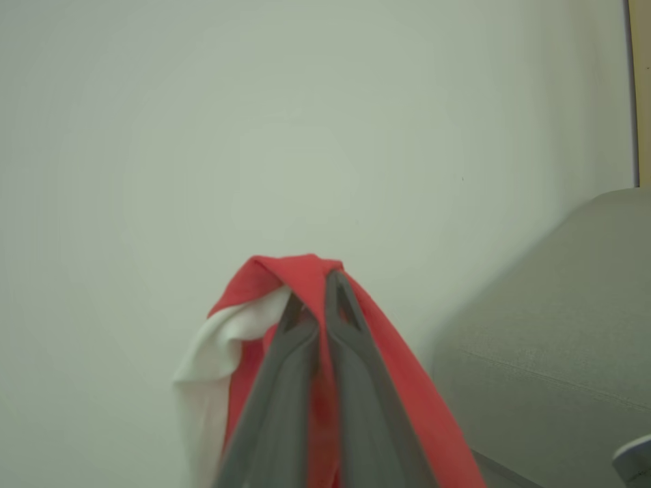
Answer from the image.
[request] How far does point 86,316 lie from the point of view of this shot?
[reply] roughly 0.405 m
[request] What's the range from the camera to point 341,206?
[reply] roughly 0.612 m
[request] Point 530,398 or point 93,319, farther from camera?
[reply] point 530,398
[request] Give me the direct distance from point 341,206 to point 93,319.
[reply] roughly 0.414 m
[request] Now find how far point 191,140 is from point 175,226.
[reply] roughly 0.122 m
